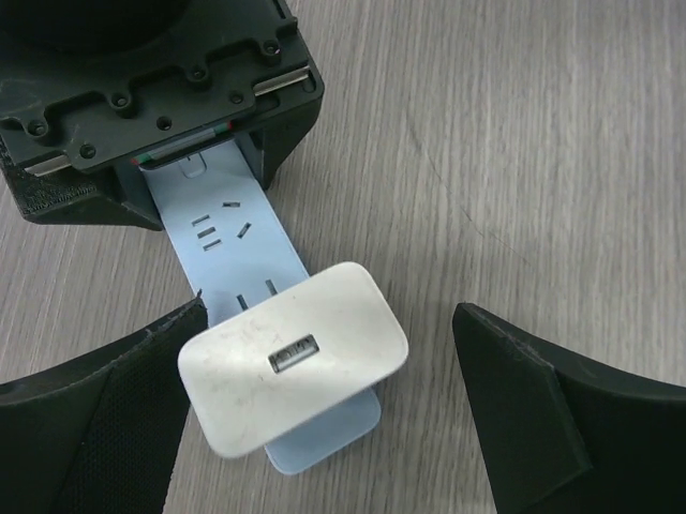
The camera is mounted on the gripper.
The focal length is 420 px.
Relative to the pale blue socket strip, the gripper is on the right.
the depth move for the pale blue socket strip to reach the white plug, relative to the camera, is closer
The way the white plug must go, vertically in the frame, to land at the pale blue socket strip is up.
